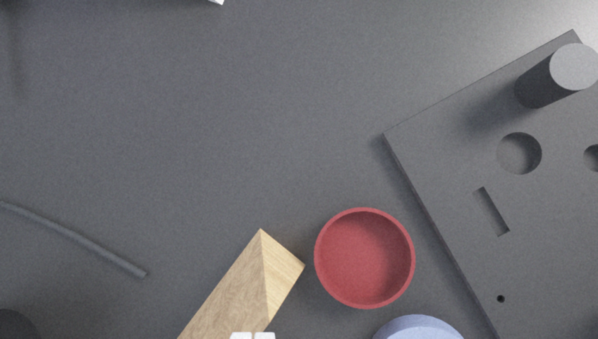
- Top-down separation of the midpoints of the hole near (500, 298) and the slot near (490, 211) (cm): 5
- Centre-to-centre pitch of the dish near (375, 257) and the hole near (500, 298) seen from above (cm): 7
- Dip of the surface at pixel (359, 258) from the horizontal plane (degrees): 0
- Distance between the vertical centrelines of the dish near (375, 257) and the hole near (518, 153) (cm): 10
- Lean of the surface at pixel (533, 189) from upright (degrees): 90
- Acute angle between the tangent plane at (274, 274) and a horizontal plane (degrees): 90
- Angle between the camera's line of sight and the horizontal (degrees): 81
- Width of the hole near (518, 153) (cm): 2
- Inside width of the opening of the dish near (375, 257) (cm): 5
